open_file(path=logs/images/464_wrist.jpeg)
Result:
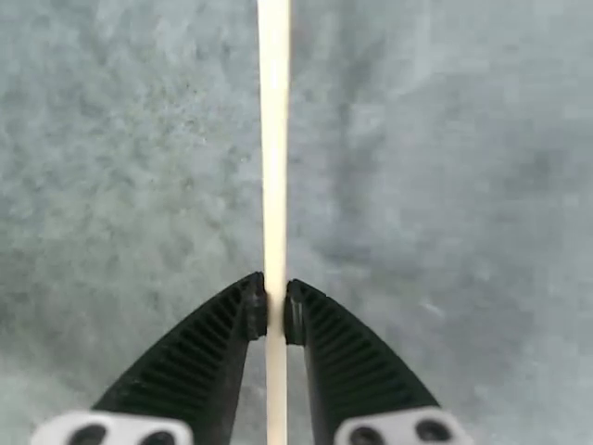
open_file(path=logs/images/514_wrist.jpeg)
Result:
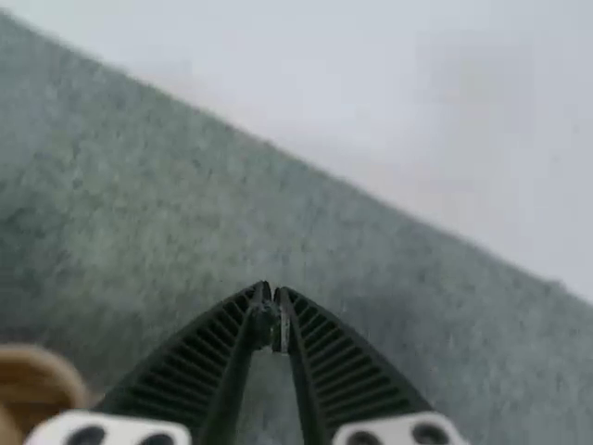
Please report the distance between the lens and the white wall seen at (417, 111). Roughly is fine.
About 12 in
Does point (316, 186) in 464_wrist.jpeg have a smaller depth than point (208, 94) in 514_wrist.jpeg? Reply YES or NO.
YES
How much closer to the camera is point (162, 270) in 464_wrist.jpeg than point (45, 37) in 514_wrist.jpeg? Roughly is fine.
5 in
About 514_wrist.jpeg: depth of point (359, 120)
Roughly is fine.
About 13 in
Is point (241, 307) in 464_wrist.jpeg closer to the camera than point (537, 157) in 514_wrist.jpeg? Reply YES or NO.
YES
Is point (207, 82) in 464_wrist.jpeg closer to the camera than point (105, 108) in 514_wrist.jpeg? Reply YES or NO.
YES
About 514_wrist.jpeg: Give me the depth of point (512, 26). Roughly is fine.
About 10 in
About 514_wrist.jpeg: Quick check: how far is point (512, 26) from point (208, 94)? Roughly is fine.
About 9 in
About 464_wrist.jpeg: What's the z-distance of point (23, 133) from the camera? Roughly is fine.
About 6 in
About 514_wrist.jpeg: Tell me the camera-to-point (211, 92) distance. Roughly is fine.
About 13 in
